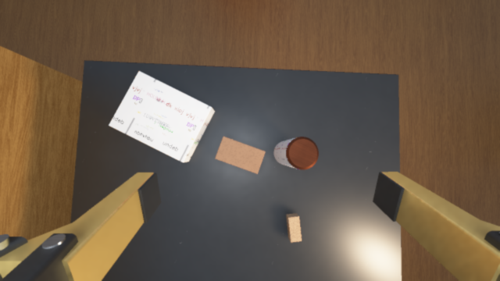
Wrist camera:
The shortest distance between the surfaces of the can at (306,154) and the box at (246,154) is 2 cm.
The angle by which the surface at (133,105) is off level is 0°.
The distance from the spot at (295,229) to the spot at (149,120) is 38 cm.
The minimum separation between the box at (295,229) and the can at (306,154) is 11 cm.
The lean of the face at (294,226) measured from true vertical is 89°.
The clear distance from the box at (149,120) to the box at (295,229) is 25 cm.
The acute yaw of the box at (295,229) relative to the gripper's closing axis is 85°.
